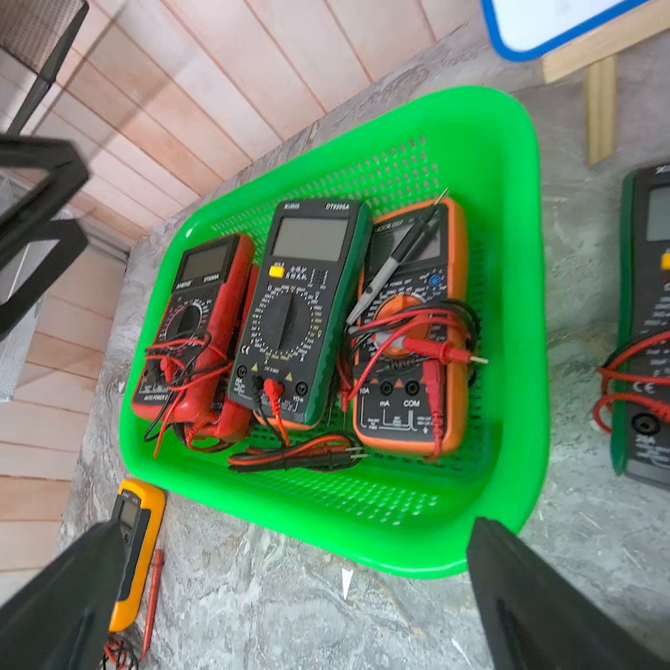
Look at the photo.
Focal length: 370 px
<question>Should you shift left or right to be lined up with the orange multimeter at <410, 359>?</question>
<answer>Right</answer>
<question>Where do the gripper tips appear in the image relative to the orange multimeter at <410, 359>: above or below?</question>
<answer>Below</answer>
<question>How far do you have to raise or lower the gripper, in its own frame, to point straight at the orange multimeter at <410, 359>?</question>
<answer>Down: 41 millimeters</answer>
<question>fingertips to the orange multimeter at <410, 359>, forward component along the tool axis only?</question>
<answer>156 millimeters</answer>
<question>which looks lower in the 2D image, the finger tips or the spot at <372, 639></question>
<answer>The spot at <372, 639></answer>
